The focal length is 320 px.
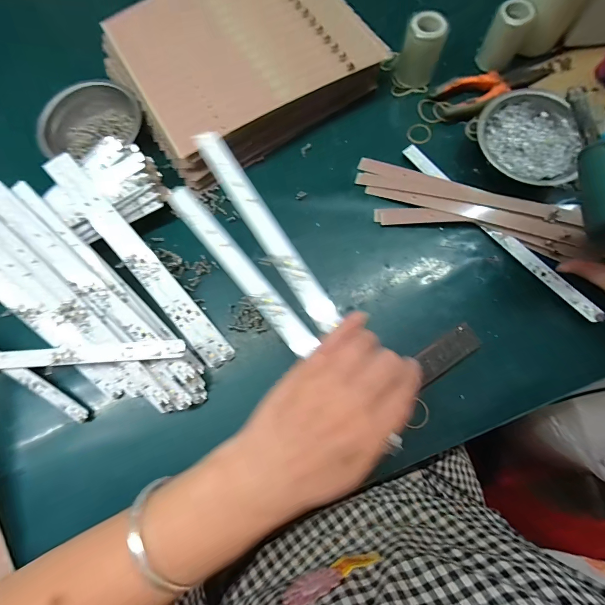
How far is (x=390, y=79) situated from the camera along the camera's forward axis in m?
0.436

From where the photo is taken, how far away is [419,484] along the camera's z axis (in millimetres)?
389

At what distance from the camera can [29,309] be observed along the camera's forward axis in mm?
350

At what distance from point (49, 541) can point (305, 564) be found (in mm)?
254

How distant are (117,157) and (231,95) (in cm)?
14.6

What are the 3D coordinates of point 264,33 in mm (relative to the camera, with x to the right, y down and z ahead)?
(-46, -325, 387)

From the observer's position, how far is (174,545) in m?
0.182

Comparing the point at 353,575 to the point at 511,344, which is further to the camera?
the point at 511,344

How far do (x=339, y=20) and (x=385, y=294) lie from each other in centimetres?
33.8

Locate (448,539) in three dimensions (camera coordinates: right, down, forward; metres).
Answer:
(0.118, 0.191, 0.258)

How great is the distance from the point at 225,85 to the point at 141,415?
37.9cm

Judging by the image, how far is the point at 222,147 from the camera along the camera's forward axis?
281mm

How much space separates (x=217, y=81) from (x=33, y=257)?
0.280 m

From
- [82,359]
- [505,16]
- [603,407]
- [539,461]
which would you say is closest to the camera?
[82,359]

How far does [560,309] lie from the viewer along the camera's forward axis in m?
0.352

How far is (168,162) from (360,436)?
39.8 cm

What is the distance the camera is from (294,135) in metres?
0.414

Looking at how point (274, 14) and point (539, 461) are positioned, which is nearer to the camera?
point (274, 14)

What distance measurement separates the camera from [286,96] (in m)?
0.362

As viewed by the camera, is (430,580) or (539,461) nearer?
(430,580)

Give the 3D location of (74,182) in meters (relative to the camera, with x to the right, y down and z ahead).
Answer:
(-0.249, -0.131, 0.350)

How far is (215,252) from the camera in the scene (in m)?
0.281

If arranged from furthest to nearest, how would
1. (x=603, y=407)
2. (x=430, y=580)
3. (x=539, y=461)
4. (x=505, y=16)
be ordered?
(x=539, y=461), (x=603, y=407), (x=505, y=16), (x=430, y=580)
